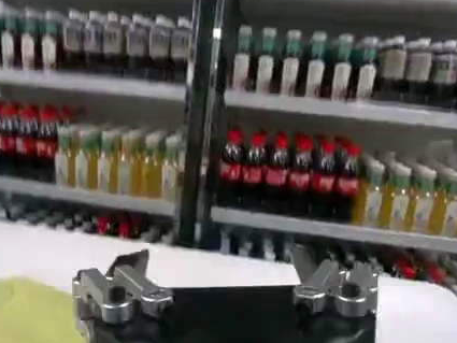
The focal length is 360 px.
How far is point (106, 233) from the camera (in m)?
1.196
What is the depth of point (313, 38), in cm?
105.7
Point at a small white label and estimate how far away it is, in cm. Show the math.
Pixel: (289, 74)
Edges: (287, 95), (291, 58)
Apparent size = √((291 − 287)² + (95 − 58)²) = 37 px
True size ≈ 10.6 cm
Distance = focal length × true size / apparent size = 360 × 10.6 / 37 = 103.1 cm
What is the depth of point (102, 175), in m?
1.162
